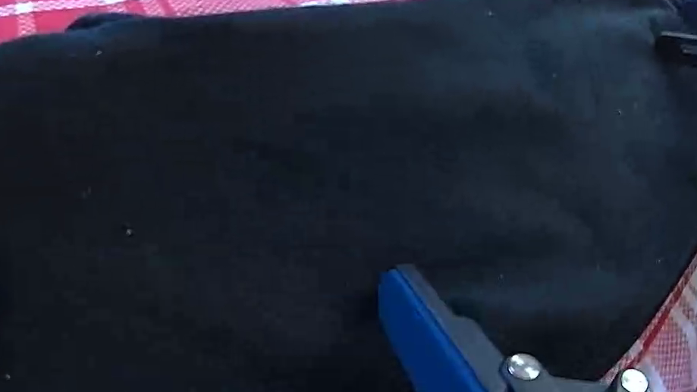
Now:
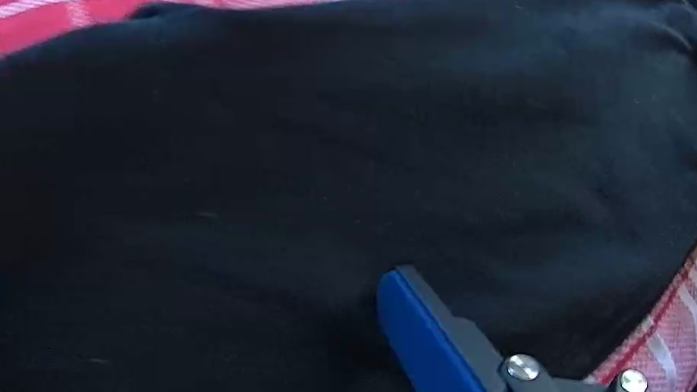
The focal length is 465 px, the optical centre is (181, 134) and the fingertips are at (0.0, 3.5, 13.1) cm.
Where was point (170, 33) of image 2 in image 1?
[106, 42]
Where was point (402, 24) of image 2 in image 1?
[359, 31]
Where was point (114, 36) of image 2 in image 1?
[50, 46]
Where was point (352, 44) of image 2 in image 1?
[302, 50]
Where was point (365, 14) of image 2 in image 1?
[318, 20]
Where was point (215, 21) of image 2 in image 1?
[158, 30]
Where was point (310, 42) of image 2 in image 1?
[255, 49]
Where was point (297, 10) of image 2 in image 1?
[248, 18]
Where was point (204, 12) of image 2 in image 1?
[148, 21]
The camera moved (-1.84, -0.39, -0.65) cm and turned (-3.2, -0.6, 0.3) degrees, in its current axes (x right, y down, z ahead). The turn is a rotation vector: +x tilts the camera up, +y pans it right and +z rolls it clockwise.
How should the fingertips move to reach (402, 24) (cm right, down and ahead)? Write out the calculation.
Match in image 1: (359, 31)
Lens distortion: too large to triangulate
Depth: about 15.0 cm
Right of the camera: about 7.9 cm
Down from the camera: about -4.0 cm
From the fingertips = (right, down, depth) - fingertips = (7.9, -4.0, 15.0) - (0.0, 3.5, 13.1) = (7.9, -7.5, 1.9) cm
Between the fingers? no
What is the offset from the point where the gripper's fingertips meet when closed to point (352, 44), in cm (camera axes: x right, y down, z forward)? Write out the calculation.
Match in image 1: (302, 50)
Lens distortion: too large to triangulate
Depth: about 14.3 cm
Right of the camera: about 5.6 cm
Down from the camera: about -3.0 cm
From the fingertips = (right, down, depth) - fingertips = (5.6, -3.0, 14.3) - (0.0, 3.5, 13.1) = (5.6, -6.5, 1.2) cm
Between the fingers? no
